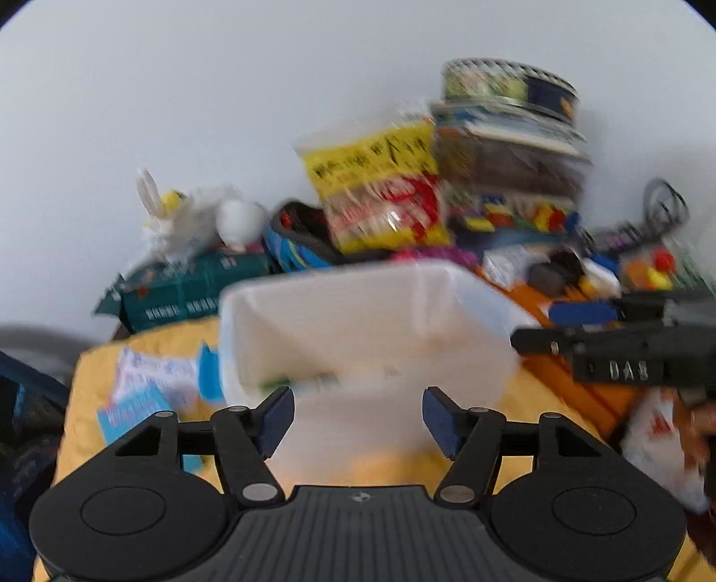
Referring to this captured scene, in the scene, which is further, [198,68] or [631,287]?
[198,68]

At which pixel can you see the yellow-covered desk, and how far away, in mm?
(134,349), 379 mm

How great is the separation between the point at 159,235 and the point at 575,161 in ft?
2.545

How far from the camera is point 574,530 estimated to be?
43mm

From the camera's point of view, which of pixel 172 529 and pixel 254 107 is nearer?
pixel 172 529

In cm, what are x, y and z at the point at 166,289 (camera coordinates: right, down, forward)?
(-30.6, -4.7, 47.1)

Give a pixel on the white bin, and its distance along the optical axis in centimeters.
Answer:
(358, 330), 40.3 centimeters

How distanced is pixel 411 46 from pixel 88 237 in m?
0.799

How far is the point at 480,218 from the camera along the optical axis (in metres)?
0.540

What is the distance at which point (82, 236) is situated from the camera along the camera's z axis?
1.739 feet

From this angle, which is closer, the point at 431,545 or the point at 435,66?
the point at 431,545

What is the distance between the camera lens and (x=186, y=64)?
434 millimetres

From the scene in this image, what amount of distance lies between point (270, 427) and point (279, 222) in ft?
1.682

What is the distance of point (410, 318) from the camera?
42.0cm

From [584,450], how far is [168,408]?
1.096 feet

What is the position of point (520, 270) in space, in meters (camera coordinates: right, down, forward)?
(0.240, -0.071, 0.449)

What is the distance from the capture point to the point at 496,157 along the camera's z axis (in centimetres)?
49.9

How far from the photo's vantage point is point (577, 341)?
148mm

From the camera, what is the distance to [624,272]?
37.4 centimetres
